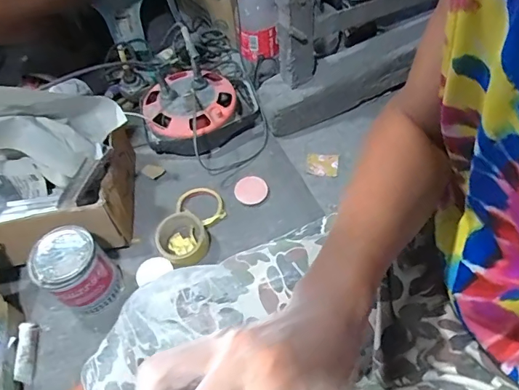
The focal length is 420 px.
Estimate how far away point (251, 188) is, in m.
0.860
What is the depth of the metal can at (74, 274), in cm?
71.3
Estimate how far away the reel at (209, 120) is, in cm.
94.0
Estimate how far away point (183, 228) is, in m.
0.747
